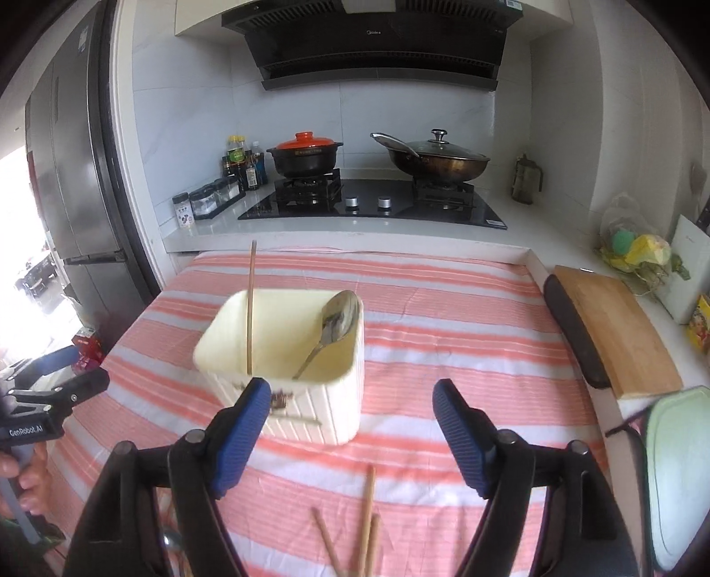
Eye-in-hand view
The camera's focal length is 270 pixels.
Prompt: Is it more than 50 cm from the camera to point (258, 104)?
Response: Yes

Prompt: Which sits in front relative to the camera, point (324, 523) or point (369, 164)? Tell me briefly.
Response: That's point (324, 523).

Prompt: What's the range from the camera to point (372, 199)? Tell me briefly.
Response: Close to 77.5 cm.

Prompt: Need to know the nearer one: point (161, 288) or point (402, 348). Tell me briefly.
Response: Going with point (402, 348).

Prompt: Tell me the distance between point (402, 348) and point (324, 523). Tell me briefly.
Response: roughly 26.5 cm

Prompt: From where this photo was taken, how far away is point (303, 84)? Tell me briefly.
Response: It's 82.2 cm away.

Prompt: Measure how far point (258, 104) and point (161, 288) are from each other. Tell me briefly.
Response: Estimated: 85.3 cm.

